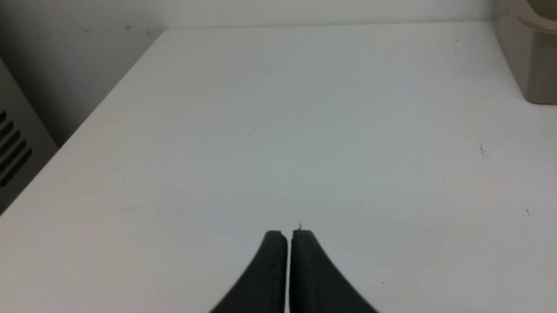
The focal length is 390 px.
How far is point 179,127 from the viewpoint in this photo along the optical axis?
40.3cm

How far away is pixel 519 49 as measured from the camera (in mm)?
377

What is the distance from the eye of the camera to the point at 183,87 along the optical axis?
1.523 feet

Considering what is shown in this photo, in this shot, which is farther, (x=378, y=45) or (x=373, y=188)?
(x=378, y=45)

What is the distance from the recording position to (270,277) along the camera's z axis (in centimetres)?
8.7

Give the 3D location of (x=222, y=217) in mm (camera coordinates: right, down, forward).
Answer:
(-45, 44, 308)

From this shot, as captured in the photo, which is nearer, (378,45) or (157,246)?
(157,246)

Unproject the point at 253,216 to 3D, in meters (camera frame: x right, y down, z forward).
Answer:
(-0.021, 0.043, 0.306)

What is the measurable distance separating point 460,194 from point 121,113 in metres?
0.349

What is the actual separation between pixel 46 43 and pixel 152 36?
0.647ft

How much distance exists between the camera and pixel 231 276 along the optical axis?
0.880ft

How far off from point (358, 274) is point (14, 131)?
73.4cm

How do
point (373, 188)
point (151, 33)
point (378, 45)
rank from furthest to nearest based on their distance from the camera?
point (151, 33) → point (378, 45) → point (373, 188)

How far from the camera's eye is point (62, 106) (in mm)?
754

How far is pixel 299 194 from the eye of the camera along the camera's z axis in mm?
319

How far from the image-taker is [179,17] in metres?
0.587

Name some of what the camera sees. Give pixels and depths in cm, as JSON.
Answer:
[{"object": "grey vented panel", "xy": [13, 143], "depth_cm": 73.6}, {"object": "bin", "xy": [532, 65], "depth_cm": 34.7}]
